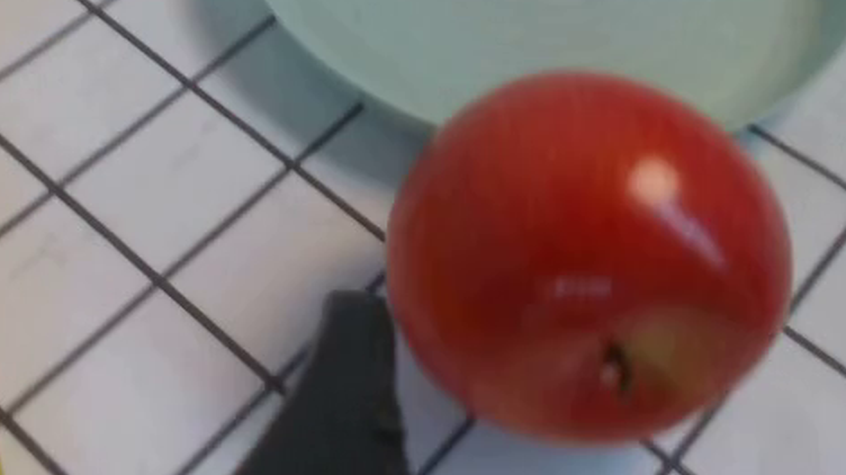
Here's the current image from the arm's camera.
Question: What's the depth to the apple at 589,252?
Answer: roughly 18.3 cm

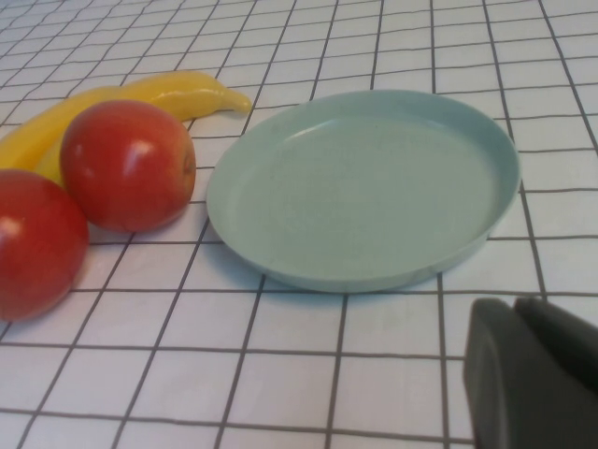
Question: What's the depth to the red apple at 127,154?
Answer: roughly 32.2 cm

